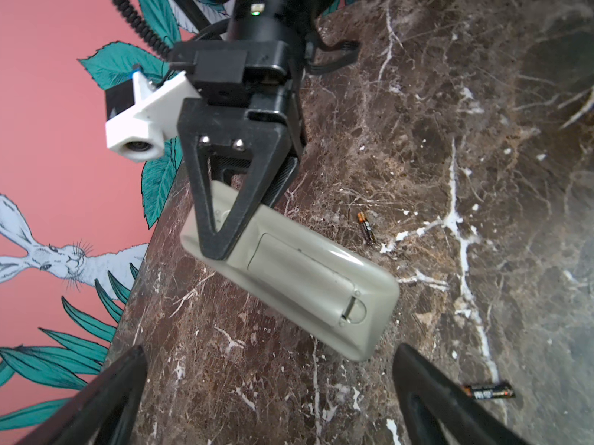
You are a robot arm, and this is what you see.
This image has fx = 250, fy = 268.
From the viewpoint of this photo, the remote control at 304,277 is 0.138m away.
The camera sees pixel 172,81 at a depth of 0.148m.
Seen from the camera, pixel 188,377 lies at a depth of 0.399m.
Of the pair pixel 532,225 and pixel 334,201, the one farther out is pixel 334,201.
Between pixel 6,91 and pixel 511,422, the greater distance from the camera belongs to pixel 6,91.
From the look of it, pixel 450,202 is 0.308m from the camera.
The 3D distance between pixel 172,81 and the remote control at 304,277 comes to 0.139m.
